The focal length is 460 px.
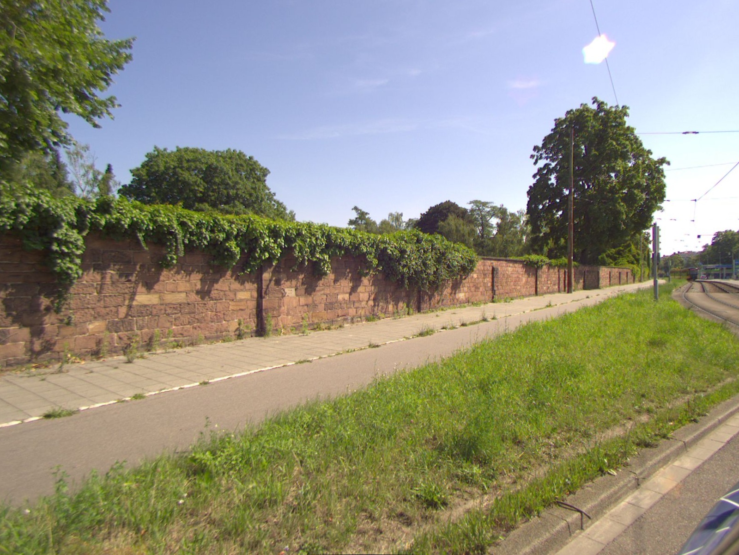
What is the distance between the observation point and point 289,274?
10876 millimetres

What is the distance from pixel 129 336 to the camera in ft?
25.6

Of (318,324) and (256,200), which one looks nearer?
(318,324)

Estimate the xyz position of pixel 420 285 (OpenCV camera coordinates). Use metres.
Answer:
(1.70, 0.26, 15.38)

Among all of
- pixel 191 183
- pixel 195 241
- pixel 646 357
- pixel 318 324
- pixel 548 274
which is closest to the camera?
pixel 646 357

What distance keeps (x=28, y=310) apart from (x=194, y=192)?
51422 mm

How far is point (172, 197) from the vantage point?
5067 cm

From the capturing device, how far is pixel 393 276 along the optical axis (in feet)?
45.7

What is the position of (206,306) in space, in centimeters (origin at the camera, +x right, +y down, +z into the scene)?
(-321, 55, 901)

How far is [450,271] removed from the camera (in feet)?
57.9

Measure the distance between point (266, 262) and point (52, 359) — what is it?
14.6ft

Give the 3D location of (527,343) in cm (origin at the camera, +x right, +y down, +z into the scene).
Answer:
(283, 114, 826)

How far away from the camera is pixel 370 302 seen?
13.4m

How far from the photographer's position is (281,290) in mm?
10657

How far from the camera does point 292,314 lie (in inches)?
430

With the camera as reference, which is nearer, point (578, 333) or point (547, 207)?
point (578, 333)

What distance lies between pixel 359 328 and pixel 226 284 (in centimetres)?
350

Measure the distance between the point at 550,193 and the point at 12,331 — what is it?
39935mm

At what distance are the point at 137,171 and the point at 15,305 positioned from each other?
2068 inches

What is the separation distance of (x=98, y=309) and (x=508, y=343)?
691 cm

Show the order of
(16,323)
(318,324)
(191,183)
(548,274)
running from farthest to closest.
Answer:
(191,183)
(548,274)
(318,324)
(16,323)

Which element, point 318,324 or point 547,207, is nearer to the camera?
point 318,324

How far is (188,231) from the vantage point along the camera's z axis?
8.33 metres
